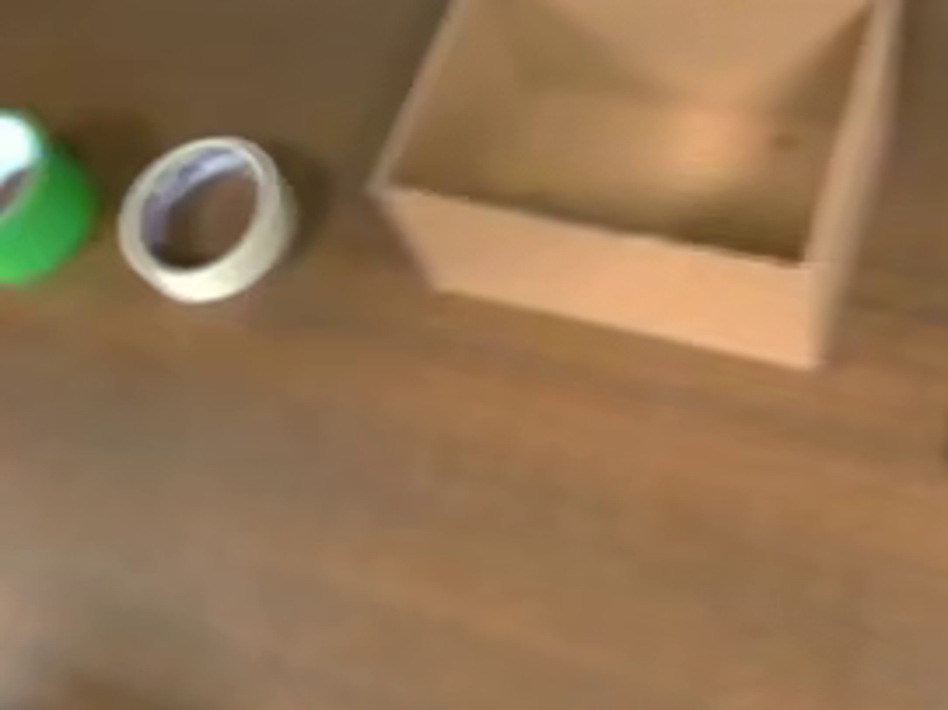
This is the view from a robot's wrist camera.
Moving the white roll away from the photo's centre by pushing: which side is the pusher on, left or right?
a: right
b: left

a: right

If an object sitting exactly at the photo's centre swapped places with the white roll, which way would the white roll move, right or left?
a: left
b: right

b: right

